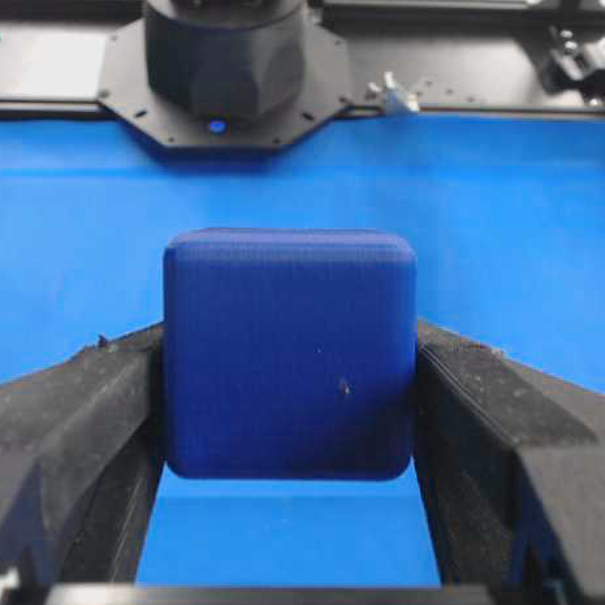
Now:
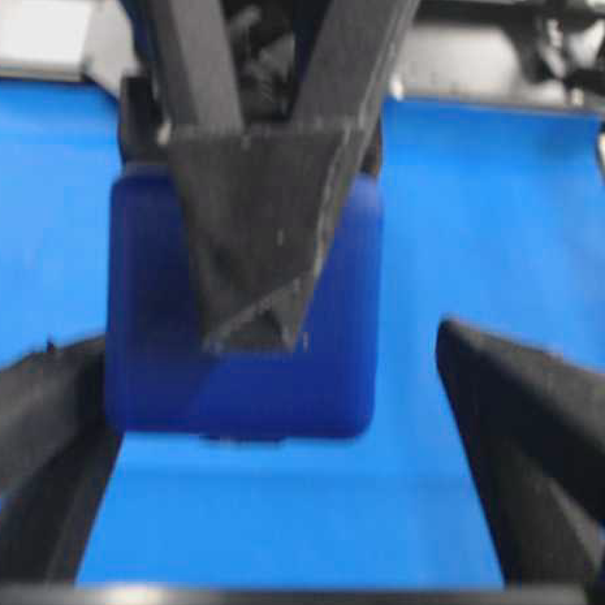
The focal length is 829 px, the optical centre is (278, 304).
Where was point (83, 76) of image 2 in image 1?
[101, 104]
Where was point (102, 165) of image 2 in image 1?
[124, 196]
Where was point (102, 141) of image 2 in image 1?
[123, 170]
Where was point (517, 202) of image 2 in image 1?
[540, 211]
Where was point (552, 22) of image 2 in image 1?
[566, 32]
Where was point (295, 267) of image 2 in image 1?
moved
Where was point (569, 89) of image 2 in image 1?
[587, 96]
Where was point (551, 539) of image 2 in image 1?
on the gripper
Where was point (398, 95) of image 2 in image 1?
[415, 110]
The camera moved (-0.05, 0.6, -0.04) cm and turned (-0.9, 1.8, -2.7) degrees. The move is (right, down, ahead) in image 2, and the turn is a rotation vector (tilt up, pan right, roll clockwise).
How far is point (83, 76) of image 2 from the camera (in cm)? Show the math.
In image 1: (101, 104)
Lens distortion: small
Without the rotation = (101, 104) rotated by (0.9, -1.8, 2.7) degrees = (83, 80)
Disparity in y = 80 − 76 = 4 px, too small to triangulate
Estimated depth ≈ 62.7 cm
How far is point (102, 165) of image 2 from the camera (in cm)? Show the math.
In image 1: (124, 196)
Lens distortion: small
Without the rotation = (124, 196) rotated by (0.9, -1.8, 2.7) degrees = (102, 174)
Disparity in y = 174 − 165 = 9 px, too small to triangulate
Estimated depth ≈ 59.2 cm
